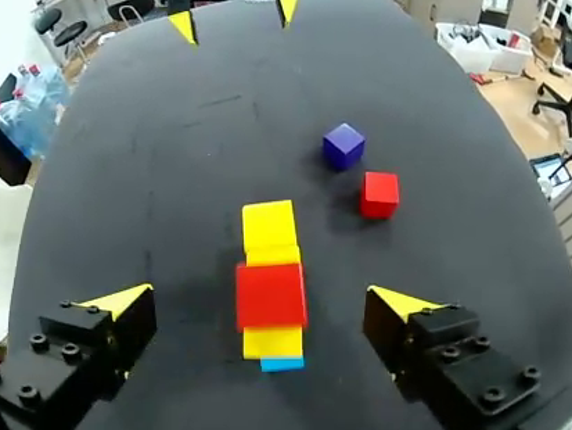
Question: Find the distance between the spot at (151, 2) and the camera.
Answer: 1130mm

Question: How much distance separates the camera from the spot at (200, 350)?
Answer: 223mm

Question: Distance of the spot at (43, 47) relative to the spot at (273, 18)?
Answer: 2648mm

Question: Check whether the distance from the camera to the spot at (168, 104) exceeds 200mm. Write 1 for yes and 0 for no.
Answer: 1

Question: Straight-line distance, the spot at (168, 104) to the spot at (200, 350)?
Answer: 319mm

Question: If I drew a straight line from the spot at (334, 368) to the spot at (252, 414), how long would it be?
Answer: 76mm

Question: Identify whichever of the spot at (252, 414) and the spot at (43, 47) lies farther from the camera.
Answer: the spot at (43, 47)

